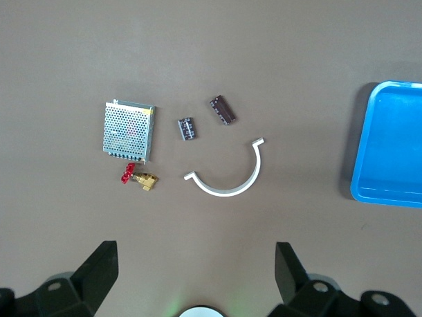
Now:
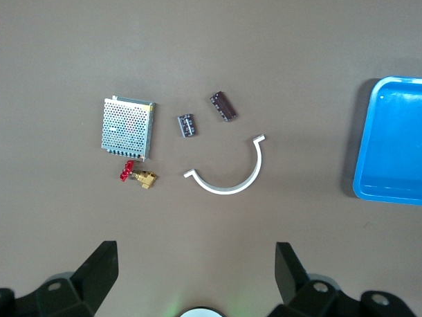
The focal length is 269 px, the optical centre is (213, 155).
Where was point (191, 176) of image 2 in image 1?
[192, 178]
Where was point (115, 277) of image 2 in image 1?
on the gripper
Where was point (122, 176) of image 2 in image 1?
[123, 179]
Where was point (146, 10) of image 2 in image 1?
[146, 15]
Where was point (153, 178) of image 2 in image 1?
[153, 181]
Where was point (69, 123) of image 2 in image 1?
[71, 126]
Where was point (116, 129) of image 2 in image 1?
[117, 133]
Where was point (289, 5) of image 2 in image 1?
[288, 10]
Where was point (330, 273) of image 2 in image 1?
[328, 273]
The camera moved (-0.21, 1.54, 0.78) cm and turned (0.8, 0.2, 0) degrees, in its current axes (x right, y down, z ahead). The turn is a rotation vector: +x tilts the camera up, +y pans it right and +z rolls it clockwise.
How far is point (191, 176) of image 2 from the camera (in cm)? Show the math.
Same point in image 1: (192, 178)
Lens distortion: small
Corrected for the turn = (192, 178) rotated by (-0.8, -0.2, 0) degrees = (191, 182)
Shift in y = 182 − 176 = 6 px, too small to triangulate
Estimated depth ≈ 62.9 cm
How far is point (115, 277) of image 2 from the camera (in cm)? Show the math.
Same point in image 1: it moves with the camera, so can't triangulate
Estimated depth ≈ 15.1 cm
